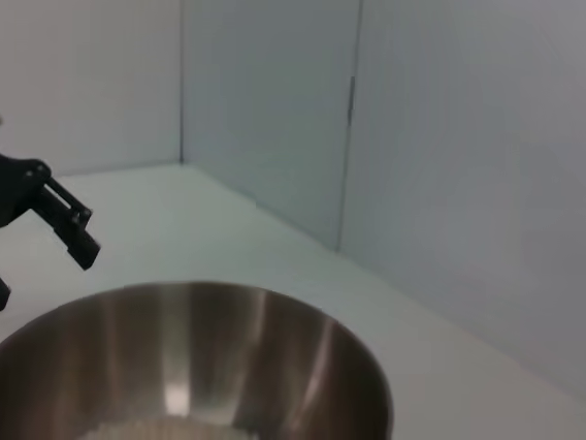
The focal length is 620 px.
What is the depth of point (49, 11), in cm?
84.1
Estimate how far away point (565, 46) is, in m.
0.460
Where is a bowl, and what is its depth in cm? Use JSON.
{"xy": [250, 359], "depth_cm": 42.9}
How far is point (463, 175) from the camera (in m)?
0.558
